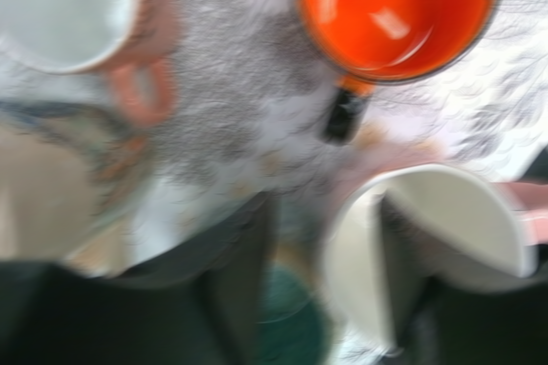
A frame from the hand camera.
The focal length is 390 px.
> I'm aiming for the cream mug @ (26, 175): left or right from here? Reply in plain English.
Left, no doubt.
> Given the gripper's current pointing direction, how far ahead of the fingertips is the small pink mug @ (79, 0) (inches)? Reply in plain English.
Approximately 4.7 inches.
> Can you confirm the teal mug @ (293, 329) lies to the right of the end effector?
no
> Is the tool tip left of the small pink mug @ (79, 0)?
no
